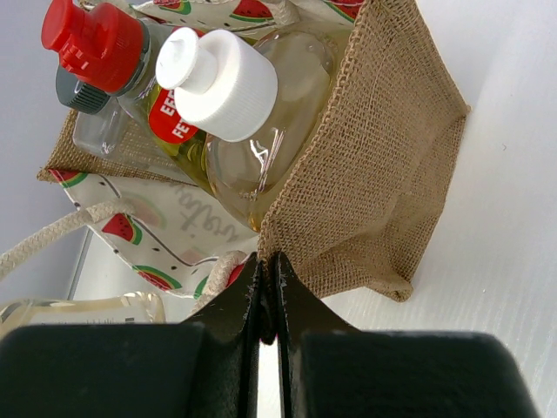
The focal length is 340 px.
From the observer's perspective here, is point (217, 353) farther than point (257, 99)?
No

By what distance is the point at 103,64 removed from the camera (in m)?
0.118

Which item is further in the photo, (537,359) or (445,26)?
(445,26)

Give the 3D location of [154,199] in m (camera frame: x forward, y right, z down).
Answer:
(0.235, -0.086, -0.008)

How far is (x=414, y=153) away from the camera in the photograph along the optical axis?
0.546ft

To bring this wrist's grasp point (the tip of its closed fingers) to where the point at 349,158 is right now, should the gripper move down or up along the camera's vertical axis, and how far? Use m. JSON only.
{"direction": "up", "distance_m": 0.040}

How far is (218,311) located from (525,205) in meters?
0.200

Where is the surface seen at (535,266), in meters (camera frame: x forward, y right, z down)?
(0.192, 0.147, 0.031)

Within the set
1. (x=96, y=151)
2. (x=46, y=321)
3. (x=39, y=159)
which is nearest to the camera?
(x=96, y=151)

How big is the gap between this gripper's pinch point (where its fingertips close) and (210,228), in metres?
0.096

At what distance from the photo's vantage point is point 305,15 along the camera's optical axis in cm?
12.6

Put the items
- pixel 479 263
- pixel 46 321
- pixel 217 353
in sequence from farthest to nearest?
pixel 46 321, pixel 479 263, pixel 217 353

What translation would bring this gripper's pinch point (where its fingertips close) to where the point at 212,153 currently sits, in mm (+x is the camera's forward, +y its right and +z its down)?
(-19, -21, -42)

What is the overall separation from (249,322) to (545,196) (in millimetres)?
203

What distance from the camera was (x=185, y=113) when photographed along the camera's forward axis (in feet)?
0.344

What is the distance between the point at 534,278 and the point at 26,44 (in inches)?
22.91

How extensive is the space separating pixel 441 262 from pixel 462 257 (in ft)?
0.042

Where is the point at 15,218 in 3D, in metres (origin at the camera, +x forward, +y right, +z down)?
(0.479, -0.374, 0.009)

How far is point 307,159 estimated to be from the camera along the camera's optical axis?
113 millimetres

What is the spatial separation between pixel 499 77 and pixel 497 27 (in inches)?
1.39

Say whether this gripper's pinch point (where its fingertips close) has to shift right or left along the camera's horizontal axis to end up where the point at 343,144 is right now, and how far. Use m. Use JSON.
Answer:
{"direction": "right", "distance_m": 0.027}

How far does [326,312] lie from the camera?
8.5cm

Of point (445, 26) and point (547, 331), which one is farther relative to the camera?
point (445, 26)

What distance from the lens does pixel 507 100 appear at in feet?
0.698

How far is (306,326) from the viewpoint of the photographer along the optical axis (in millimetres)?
73

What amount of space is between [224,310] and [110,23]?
10.4 centimetres

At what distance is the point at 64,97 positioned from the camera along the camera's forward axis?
0.163 m
